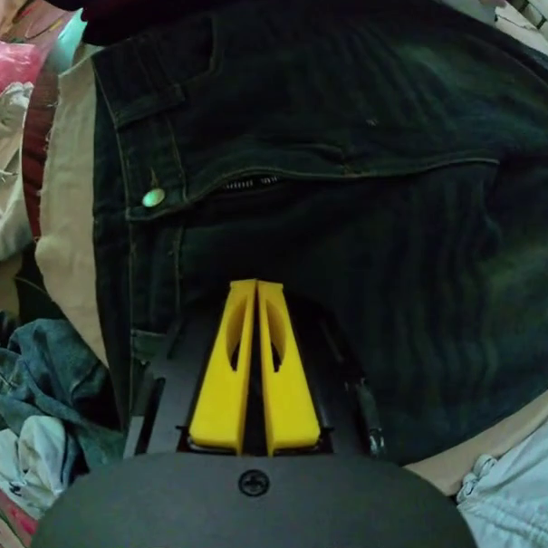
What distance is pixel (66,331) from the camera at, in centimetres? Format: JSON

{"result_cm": 24.0}

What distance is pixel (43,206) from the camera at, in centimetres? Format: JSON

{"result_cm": 22.4}

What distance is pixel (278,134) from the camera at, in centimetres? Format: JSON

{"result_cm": 20.9}

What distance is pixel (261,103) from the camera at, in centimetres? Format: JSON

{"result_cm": 21.4}

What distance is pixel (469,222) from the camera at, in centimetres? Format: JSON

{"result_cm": 19.1}

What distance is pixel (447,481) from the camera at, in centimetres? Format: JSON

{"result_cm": 20.5}

